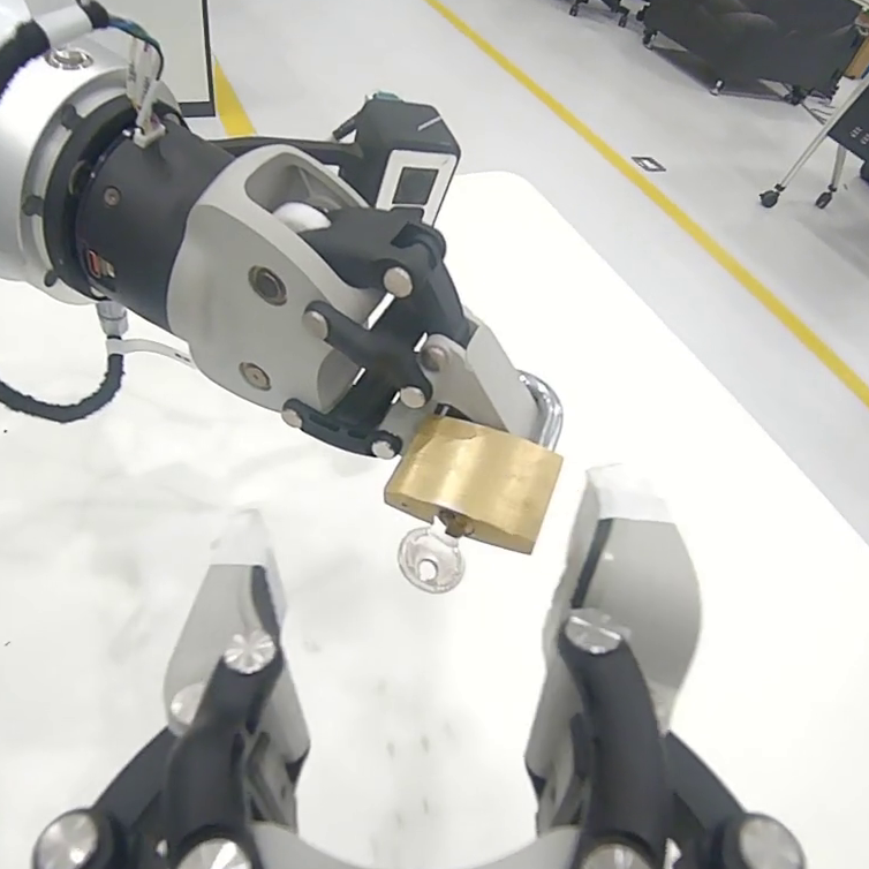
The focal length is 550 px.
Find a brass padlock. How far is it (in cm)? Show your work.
Pixel: (475, 496)
Opposite edges: (403, 456), (548, 507)
Apparent size = √((548 − 403)² + (507 − 456)²) = 154 px
Actual size ≈ 4.7 cm
Distance from the camera = focal length × actual size ÷ apparent size = 550 × 4.7 ÷ 154 = 16.8 cm
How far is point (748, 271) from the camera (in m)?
2.032
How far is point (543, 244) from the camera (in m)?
0.515
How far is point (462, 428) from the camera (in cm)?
17.3
